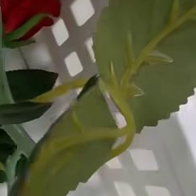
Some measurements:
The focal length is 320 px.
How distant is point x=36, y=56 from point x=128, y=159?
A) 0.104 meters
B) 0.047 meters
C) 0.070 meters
A
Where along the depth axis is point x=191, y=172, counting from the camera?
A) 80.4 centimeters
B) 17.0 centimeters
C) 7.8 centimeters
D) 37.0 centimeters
B
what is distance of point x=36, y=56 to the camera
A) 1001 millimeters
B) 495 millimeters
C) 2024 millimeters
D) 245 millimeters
D
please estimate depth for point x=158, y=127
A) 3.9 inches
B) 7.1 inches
B
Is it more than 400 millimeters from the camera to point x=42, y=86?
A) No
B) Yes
A
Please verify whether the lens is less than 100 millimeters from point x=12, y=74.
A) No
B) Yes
A
